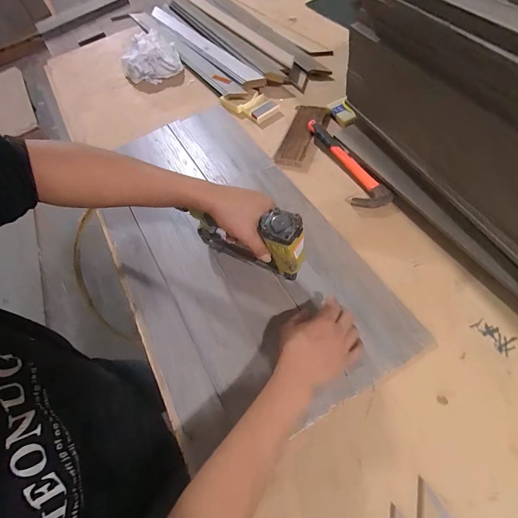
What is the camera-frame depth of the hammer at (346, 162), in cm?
61.5
